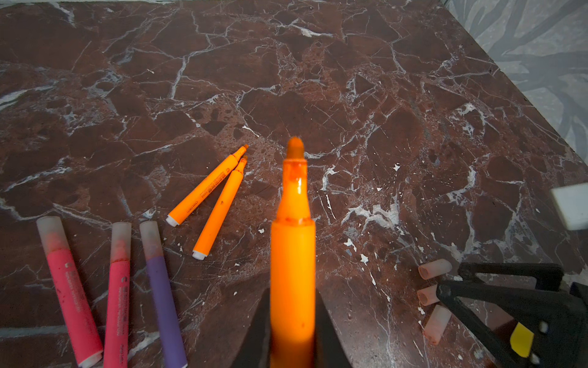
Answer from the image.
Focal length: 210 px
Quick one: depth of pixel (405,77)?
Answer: Its depth is about 0.399 m.
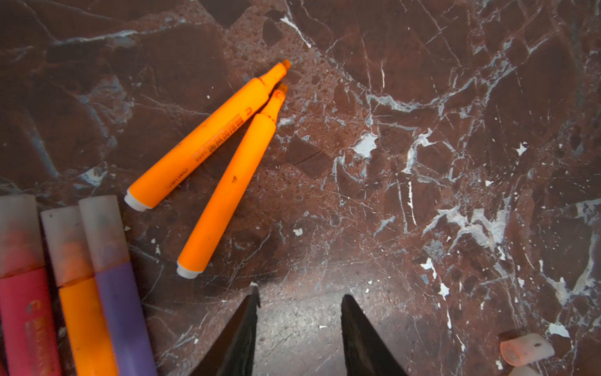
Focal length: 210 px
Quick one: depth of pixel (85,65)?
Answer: Its depth is about 0.121 m.
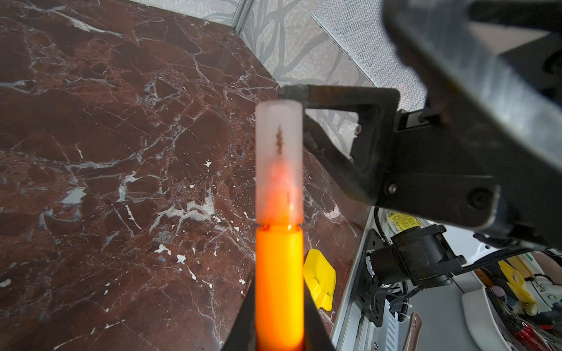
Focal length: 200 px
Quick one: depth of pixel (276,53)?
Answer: Its depth is about 0.693 m.
